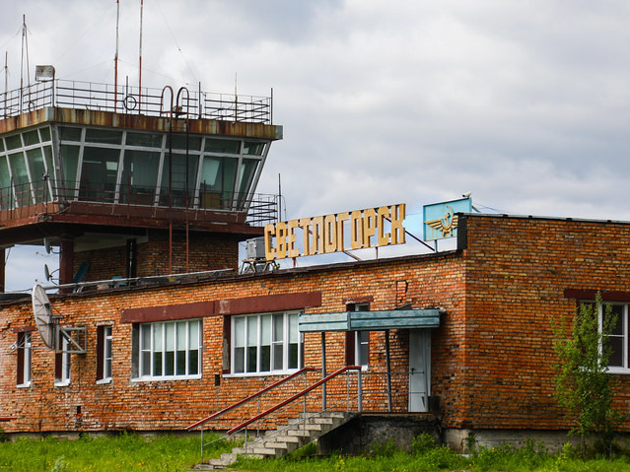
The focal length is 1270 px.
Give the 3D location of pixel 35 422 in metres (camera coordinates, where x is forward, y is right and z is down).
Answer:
(41.81, -9.23, 6.17)

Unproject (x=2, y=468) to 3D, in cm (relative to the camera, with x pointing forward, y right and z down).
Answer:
(3125, -774, 577)

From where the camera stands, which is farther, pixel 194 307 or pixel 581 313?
pixel 194 307

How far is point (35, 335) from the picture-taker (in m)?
42.3

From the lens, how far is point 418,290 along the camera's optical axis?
30.7 m

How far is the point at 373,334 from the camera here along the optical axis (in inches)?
1250

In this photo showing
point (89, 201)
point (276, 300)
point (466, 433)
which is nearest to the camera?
point (466, 433)

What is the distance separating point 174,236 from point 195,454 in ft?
70.9

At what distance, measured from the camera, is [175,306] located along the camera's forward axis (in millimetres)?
37344

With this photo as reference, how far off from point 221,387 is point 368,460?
891 centimetres

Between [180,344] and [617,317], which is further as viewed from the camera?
[180,344]

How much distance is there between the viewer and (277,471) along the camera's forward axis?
88.5ft

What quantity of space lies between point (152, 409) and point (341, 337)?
316 inches

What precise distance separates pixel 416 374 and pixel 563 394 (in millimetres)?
3666

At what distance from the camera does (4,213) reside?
173 feet

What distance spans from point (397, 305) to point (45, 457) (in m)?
10.3

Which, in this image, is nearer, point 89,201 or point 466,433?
point 466,433

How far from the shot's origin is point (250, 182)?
177ft

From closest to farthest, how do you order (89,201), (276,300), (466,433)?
(466,433)
(276,300)
(89,201)

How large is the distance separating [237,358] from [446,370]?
7911mm

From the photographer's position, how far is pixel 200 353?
120 feet

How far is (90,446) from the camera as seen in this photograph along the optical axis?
3592cm

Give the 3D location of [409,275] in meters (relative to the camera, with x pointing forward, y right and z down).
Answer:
(31.06, 2.29, 0.96)
